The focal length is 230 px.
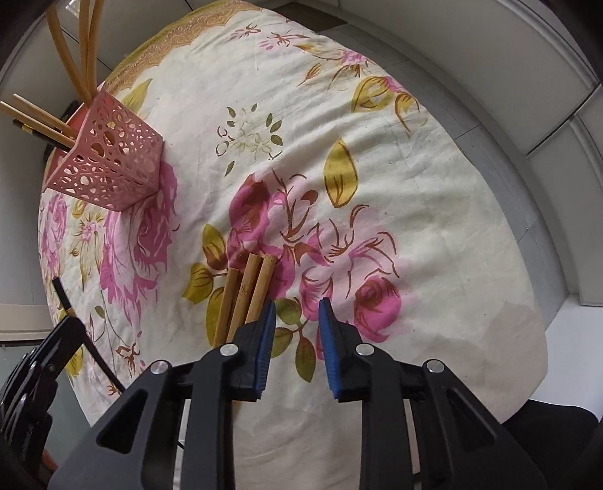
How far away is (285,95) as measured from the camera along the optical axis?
170mm

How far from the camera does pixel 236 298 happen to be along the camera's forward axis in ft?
0.501

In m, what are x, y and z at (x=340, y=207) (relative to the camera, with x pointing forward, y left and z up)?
(0.147, -0.028, 0.027)

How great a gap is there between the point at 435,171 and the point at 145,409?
196 millimetres

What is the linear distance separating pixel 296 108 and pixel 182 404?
204 millimetres

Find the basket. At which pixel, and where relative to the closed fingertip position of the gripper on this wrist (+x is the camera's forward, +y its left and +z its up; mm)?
[109, 162], offset (-6, 143, 102)

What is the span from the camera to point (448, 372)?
61mm

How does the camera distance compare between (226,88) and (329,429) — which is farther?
(226,88)

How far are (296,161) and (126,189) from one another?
154mm

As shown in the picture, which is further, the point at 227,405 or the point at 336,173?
the point at 336,173

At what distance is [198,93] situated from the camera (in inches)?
7.74

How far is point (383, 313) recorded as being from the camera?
5.24 inches

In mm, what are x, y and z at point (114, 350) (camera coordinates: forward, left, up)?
(176, 199, -110)

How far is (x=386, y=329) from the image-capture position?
0.431 feet

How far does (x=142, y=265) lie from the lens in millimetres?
179

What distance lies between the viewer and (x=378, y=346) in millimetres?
131

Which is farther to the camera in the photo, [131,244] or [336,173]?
[131,244]

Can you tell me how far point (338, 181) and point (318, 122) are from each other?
5.4cm
